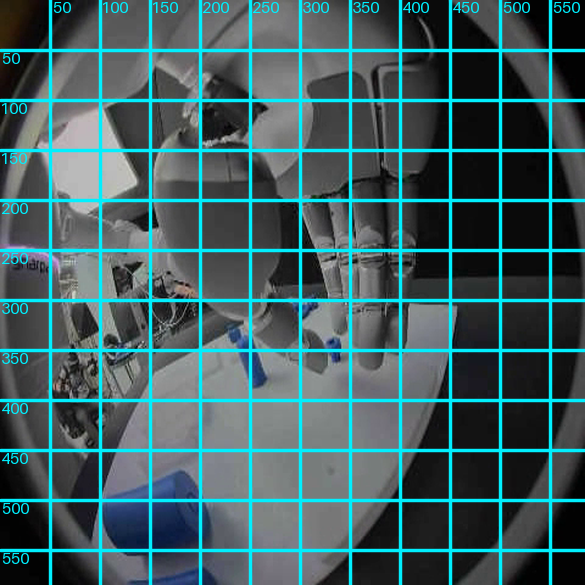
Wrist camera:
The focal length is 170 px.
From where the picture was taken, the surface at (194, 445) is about one hundred one millimetres away.
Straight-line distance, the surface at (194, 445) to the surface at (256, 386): seventy-two millimetres.
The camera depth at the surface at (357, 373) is one hundred twenty-three millimetres.
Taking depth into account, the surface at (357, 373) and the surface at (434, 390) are sixty-one millimetres apart.
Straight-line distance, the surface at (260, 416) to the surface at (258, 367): thirty-four millimetres.
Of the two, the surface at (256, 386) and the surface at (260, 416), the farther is the surface at (256, 386).
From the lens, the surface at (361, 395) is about one hundred two millimetres away.
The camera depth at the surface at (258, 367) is one hundred thirty-seven millimetres.
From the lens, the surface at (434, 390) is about seventy-five millimetres away.
